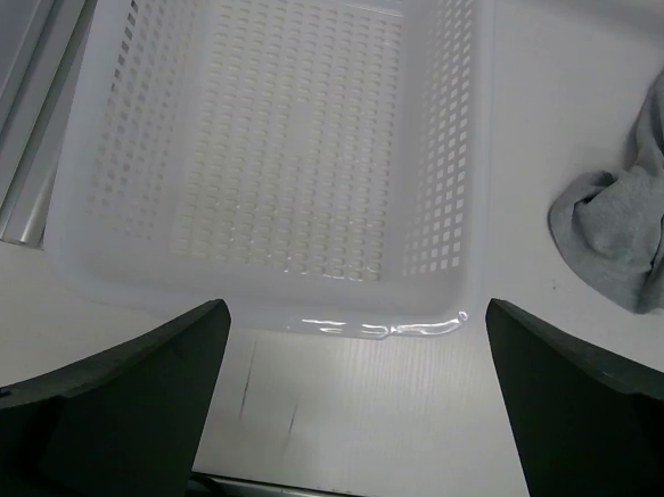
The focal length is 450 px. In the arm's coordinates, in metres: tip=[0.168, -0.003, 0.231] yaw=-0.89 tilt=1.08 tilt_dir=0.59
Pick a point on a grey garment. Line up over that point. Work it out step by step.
Grey garment: at (633, 232)
Going straight down, the gripper lands at: (327, 324)
Gap right in the image ≈ 0.284 m
Gap up in the image ≈ 0.085 m
Image right, in the arm's axes = (cos(yaw), sin(yaw)) = (cos(-0.89), sin(-0.89)) = (0.629, -0.777)
Image up, in the arm's axes = (-sin(yaw), cos(yaw)) = (0.777, 0.629)
Move = gap right × image right + gap up × image up = 0.284 × (0.629, -0.777) + 0.085 × (0.777, 0.629) = (0.245, -0.167) m
Target = tip + move = (0.168, -0.003) + (0.245, -0.167) = (0.413, -0.170) m
Length of the move = √(0.245² + (-0.167)²) = 0.297 m
Lined up before the move (within 0.02 m)? 0.297 ≥ 0.02, so no
